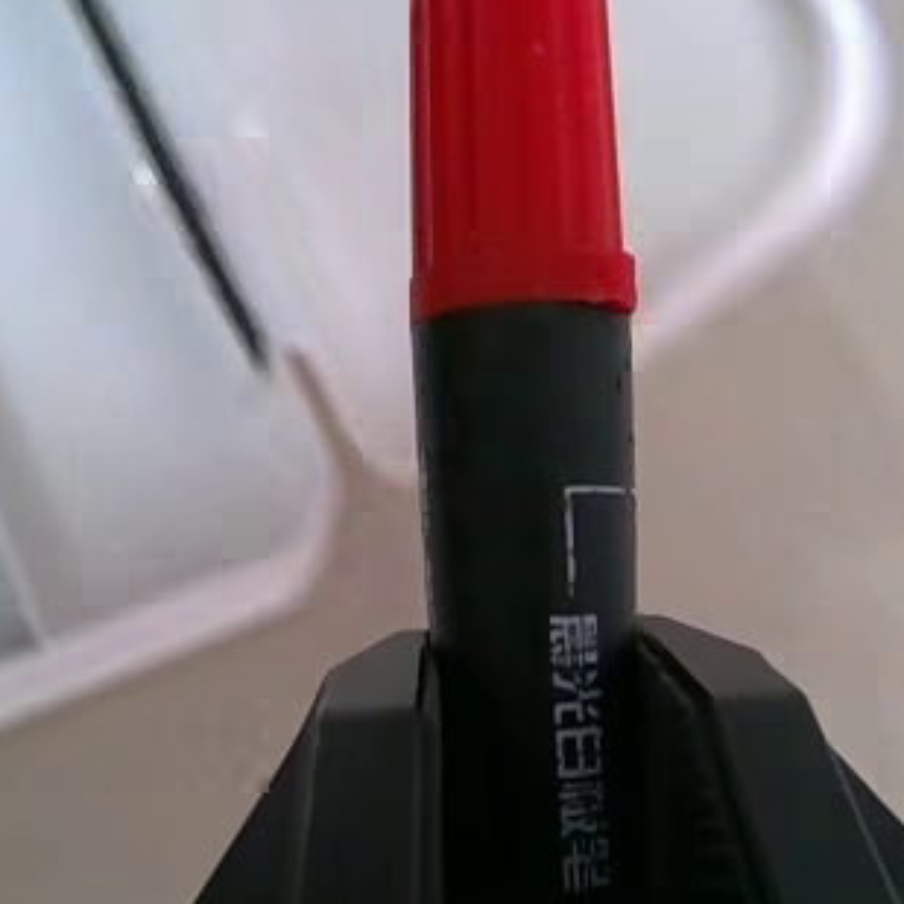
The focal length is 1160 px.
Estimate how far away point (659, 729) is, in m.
0.084
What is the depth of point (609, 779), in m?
0.087
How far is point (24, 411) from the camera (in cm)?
18.0
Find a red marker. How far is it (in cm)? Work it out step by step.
Position in the image: (525, 288)
Edge pixels: (430, 595), (632, 589)
Size in pixels = sqrt((632 - 430)^2 + (595 - 589)^2) = 202 px
Actual size ≈ 1.6 cm
Distance = focal length * actual size / size in pixels = 1160 * 1.6 / 202 = 9.2 cm
